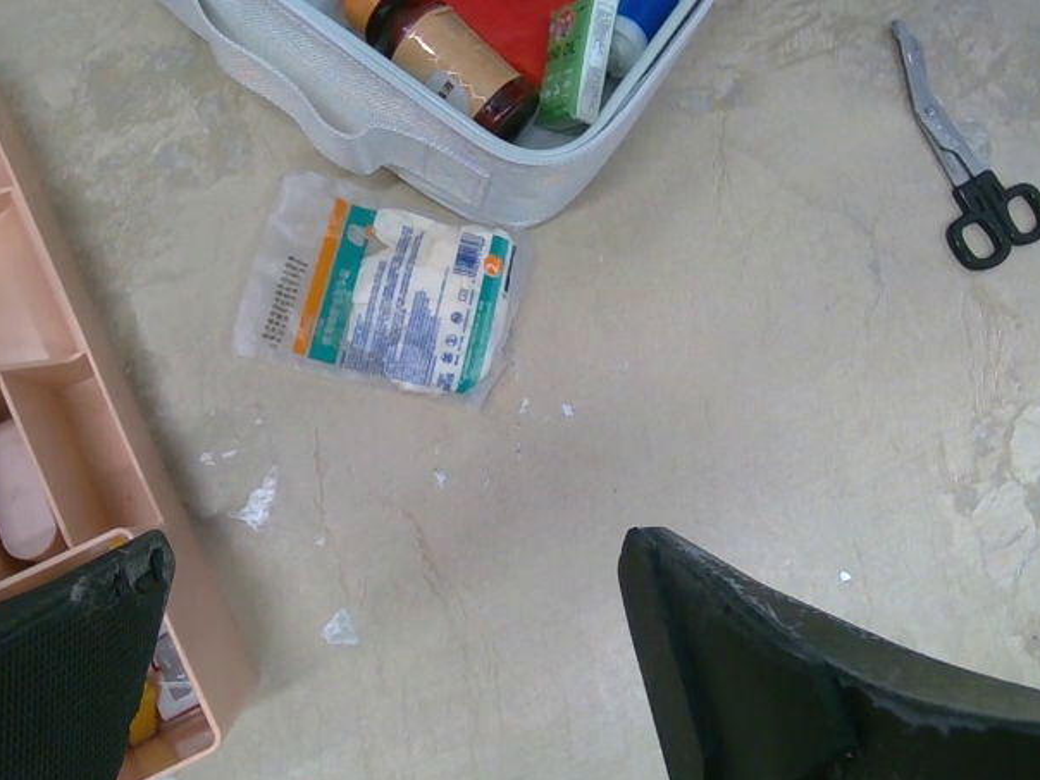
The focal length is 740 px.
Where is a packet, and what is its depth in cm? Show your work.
Location: (384, 291)
Opposite edges: (256, 258), (506, 329)
Size in the image = √((506 - 256)² + (329 - 258)²) = 260 px
Physical size ≈ 12.5 cm
Distance from the camera = focal length · physical size / size in the image = 740 · 12.5 / 260 = 35.6 cm
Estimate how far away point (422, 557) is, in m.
0.35
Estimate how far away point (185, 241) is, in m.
0.36
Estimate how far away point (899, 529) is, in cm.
37.8
